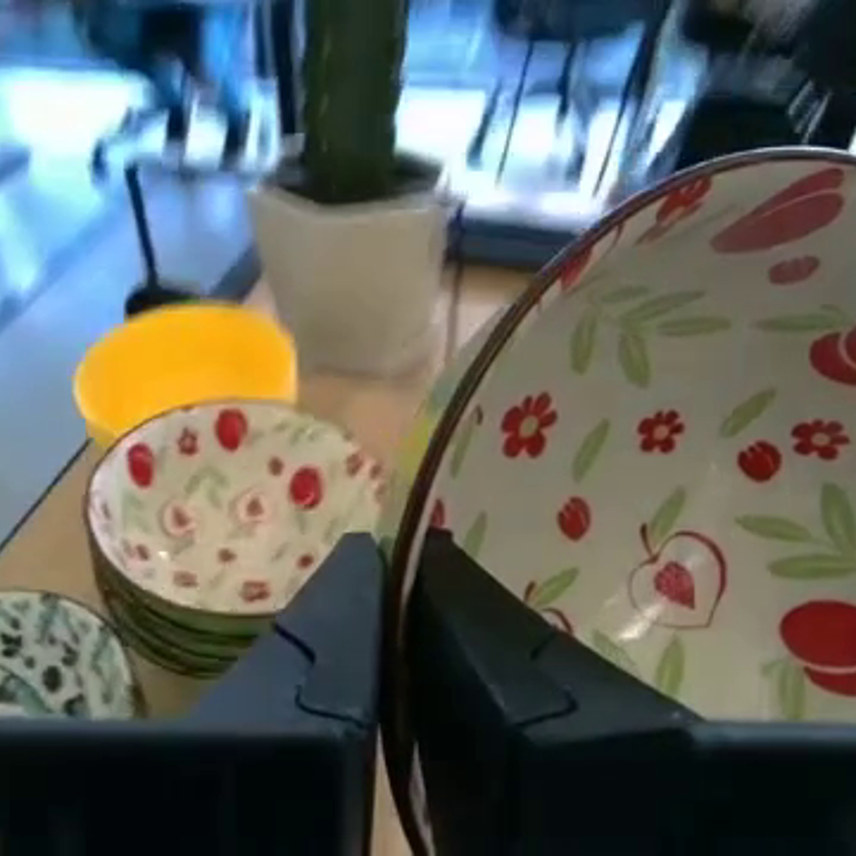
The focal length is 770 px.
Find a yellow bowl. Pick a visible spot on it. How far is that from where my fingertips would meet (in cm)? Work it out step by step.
Where the fingertips would meet: at (392, 570), depth ≈ 11.0 cm
Yellow bowl: at (200, 353), depth ≈ 47.4 cm
Forward = object depth - fingertip depth = 47.4 - 11.0 = 36.4 cm
Right of the fingertips ≈ -8.4 cm
Down from the fingertips ≈ -7.0 cm
Distance = √(forward² + right² + down²) = √(36.4² + (-8.4)² + (-7.0)²) = 38.0 cm
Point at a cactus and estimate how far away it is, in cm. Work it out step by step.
Pixel: (364, 98)
Edges: (306, 99), (396, 103)
Apparent size = √((396 - 306)² + (103 - 99)²) = 90 px
Actual size ≈ 5.6 cm
Depth = focal length · actual size / apparent size = 770 · 5.6 / 90 = 47.9 cm
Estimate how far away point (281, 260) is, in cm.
52.1
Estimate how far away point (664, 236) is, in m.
0.12
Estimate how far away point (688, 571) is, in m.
0.15
